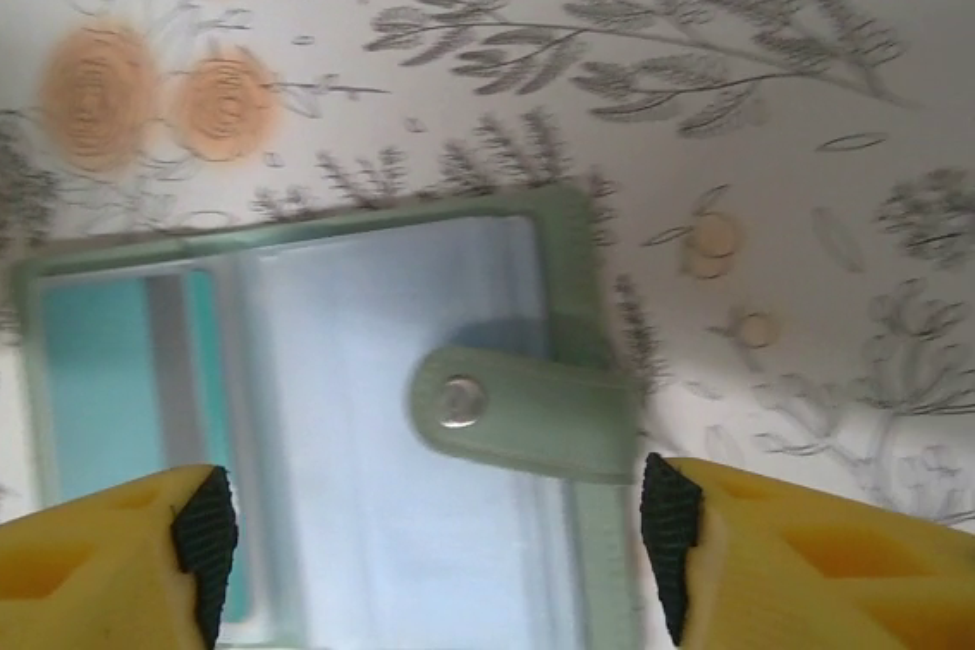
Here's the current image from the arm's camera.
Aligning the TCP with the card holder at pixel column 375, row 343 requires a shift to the left.
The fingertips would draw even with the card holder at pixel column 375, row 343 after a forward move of 64 millimeters.
